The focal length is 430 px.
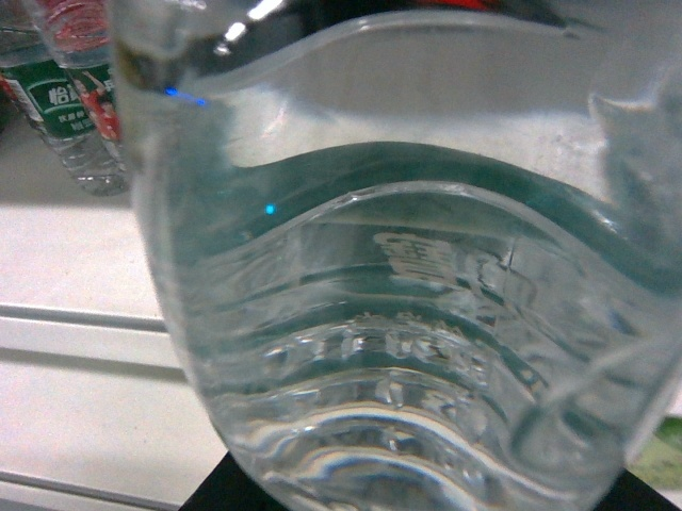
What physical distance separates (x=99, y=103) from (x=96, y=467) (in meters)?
0.388

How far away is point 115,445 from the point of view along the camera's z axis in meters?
0.473

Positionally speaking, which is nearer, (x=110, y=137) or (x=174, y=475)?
(x=110, y=137)

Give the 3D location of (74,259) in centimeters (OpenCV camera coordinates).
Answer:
(-20.8, -0.6, 32.0)

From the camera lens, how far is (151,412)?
1.620 feet

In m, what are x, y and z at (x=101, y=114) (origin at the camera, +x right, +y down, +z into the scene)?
(-0.169, -0.105, 0.289)

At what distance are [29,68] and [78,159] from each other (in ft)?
0.237

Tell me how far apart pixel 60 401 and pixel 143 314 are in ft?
1.165

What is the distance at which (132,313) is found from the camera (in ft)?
0.903

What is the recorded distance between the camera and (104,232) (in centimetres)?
33.9

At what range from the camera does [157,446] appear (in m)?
0.466

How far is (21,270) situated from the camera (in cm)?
31.6

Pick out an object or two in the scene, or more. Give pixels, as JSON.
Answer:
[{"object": "water bottle", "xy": [393, 309]}]

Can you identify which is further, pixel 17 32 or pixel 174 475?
pixel 174 475

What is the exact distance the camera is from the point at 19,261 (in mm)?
325

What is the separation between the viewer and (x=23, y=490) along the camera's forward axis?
464 mm

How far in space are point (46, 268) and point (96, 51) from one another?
6.34 inches
